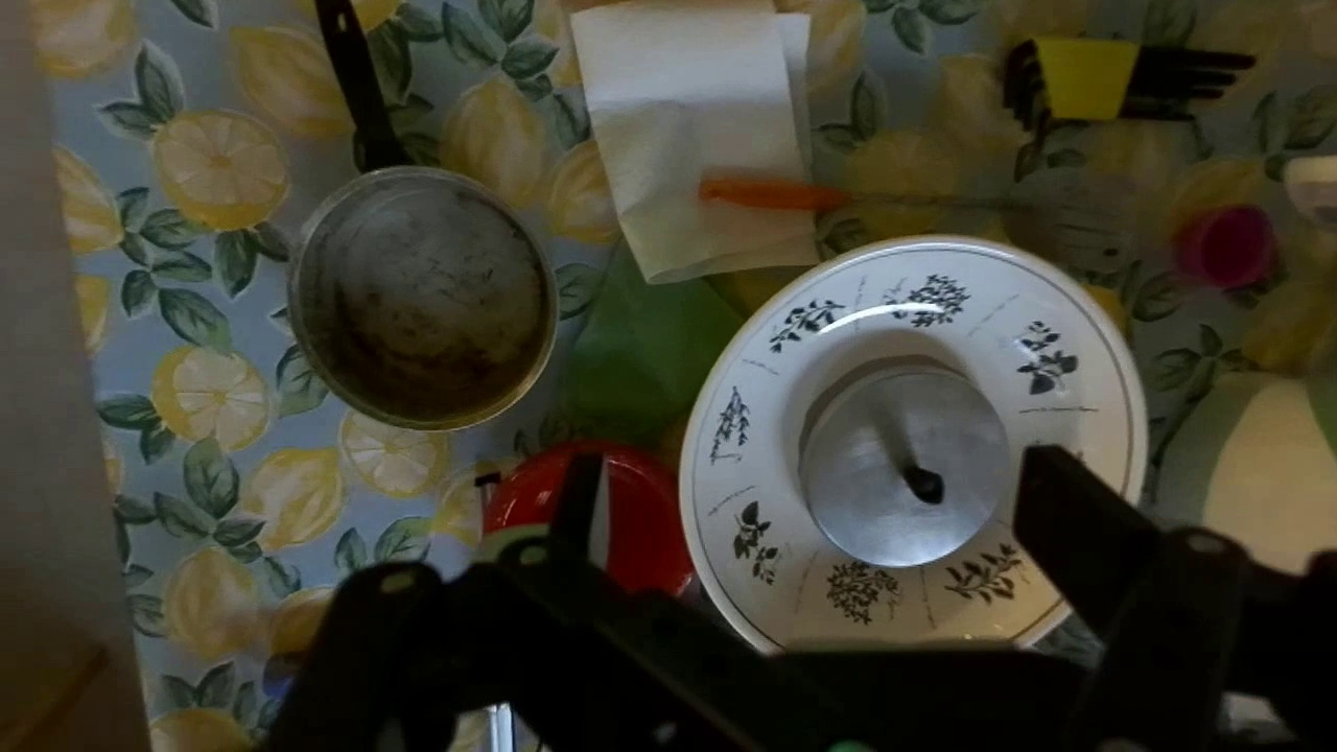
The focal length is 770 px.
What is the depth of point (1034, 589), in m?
0.560
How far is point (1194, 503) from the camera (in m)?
0.559
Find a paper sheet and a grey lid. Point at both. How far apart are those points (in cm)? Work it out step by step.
Paper sheet: at (685, 115), depth ≈ 50.9 cm
Grey lid: at (889, 500), depth ≈ 53.7 cm
Difference in the image plane ≈ 29.7 cm
Depth difference = 53.7 − 50.9 = 2.8 cm
Total distance = √(difference in the image plane² + depth difference²) = √(29.7² + 2.8²) = 29.8 cm
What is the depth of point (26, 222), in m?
1.265
